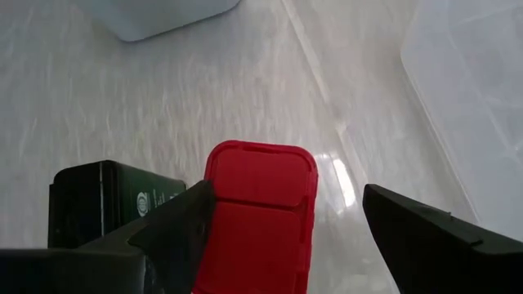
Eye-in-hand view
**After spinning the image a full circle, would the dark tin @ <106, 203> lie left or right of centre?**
left

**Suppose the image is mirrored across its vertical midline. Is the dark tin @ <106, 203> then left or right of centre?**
right

